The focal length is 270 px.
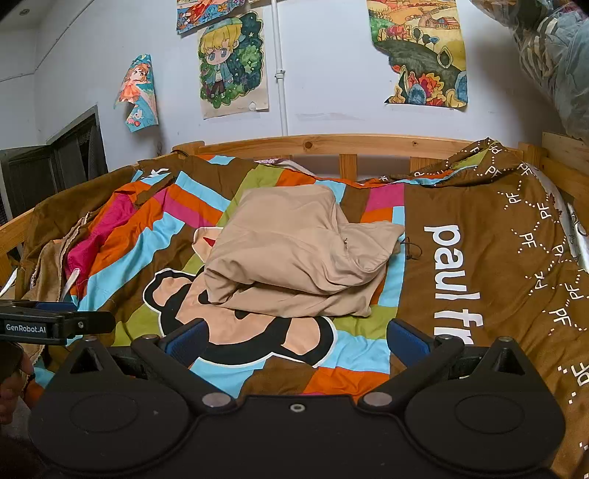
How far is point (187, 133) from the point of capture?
88.7cm

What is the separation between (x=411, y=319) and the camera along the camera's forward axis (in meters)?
0.336

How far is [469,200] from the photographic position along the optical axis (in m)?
0.473

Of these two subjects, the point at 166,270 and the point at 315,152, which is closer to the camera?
the point at 166,270

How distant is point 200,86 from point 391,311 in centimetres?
91.3

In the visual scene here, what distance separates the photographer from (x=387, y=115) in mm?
657

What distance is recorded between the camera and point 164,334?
35.3cm

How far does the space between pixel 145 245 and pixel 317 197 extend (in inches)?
13.50

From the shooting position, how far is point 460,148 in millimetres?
565

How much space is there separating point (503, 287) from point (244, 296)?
38.1cm

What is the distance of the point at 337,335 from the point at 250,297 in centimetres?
13.6

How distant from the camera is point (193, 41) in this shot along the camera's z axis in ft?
2.303

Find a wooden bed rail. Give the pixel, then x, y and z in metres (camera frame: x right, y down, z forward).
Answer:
[331,144], at (0.090, -0.293, 0.686)

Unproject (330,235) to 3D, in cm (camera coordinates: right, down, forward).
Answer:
(4.7, -2.7, 39.1)

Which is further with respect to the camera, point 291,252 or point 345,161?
point 345,161

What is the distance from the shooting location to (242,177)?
66.0 centimetres

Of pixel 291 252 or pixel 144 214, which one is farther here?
pixel 144 214

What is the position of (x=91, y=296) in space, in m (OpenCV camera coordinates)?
(-0.334, 0.067, 0.348)
